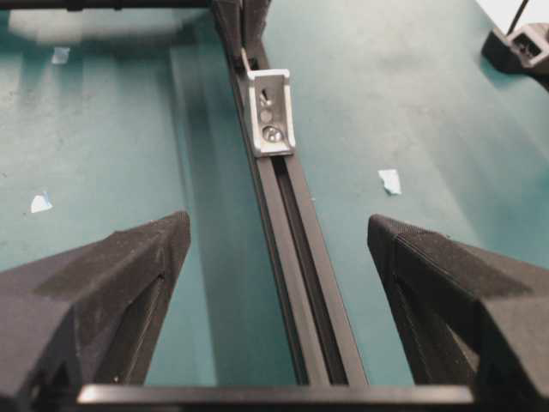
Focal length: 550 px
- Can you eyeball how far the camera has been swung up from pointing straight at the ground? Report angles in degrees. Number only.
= 42
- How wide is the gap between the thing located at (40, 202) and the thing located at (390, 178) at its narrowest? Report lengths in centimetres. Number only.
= 16.9
